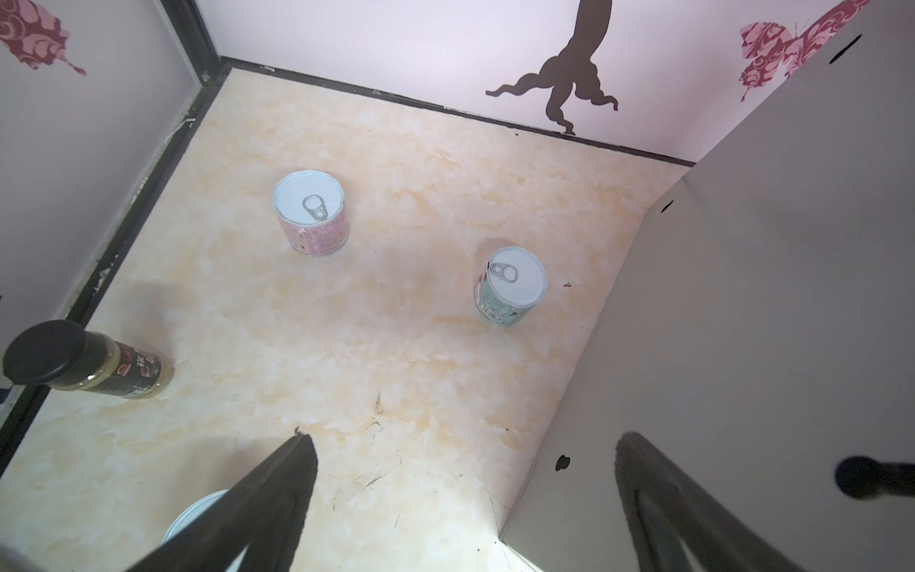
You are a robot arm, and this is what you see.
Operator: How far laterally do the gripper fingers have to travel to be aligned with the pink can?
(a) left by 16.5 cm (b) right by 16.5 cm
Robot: a
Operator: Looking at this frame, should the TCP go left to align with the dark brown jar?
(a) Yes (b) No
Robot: a
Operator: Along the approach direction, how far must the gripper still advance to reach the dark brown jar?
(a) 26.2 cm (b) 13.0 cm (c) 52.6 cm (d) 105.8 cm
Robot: b
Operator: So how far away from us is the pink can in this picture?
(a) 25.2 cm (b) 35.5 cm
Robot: b
